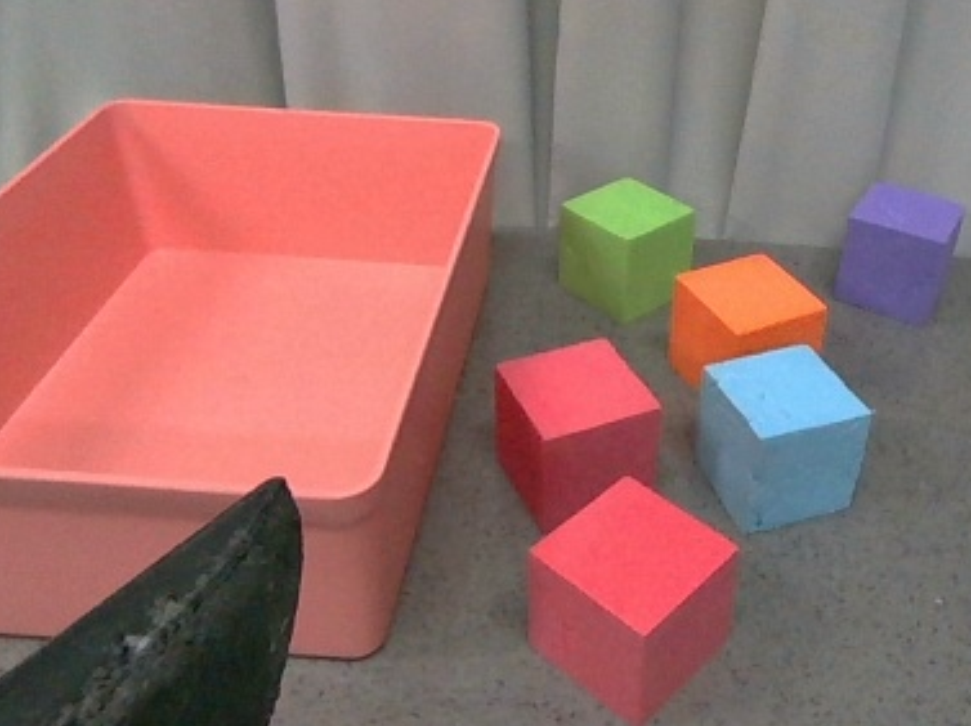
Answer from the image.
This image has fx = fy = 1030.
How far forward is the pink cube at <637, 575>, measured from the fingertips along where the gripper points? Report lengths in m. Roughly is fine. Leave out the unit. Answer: 0.21
